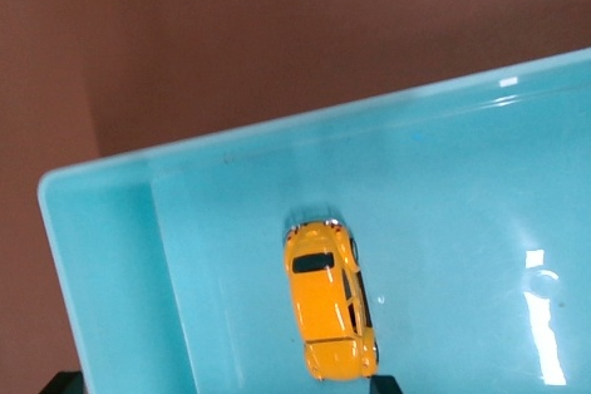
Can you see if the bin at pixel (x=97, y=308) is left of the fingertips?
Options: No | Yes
Yes
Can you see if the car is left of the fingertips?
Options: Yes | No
No
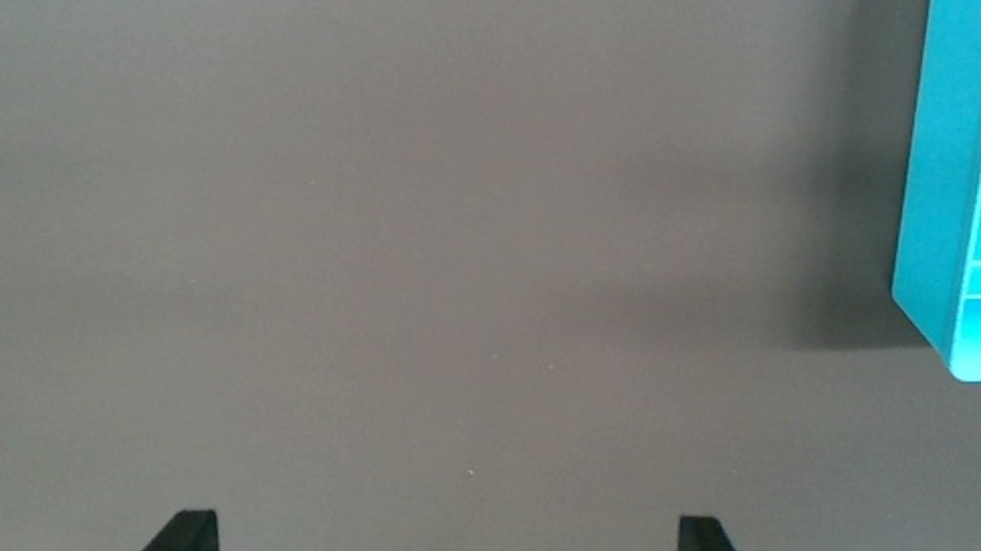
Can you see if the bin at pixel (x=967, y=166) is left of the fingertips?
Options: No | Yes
No
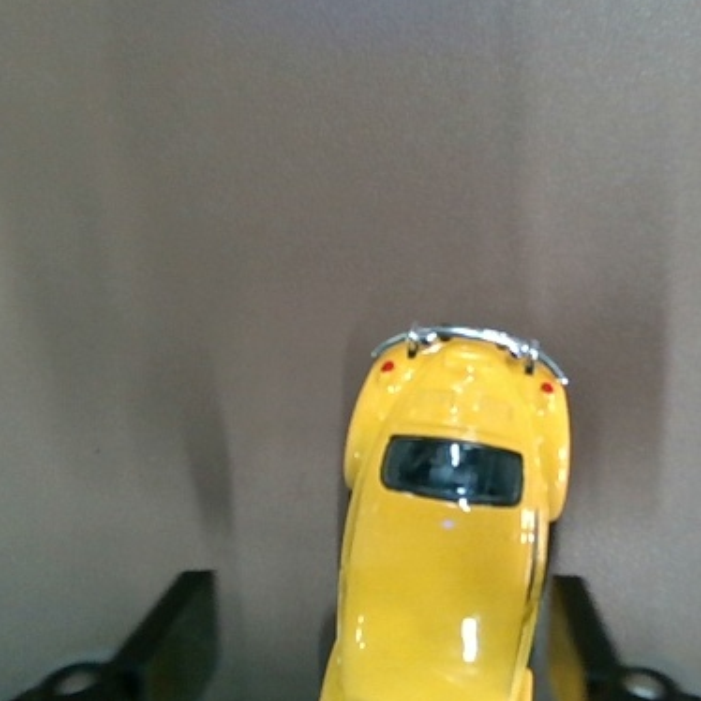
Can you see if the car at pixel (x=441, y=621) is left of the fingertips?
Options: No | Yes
No
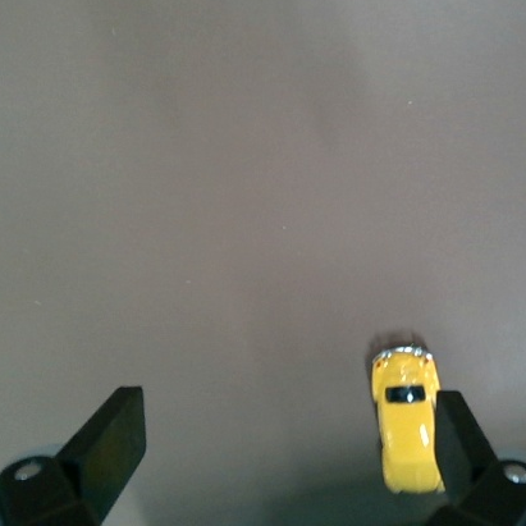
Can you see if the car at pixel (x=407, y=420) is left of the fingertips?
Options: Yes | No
No
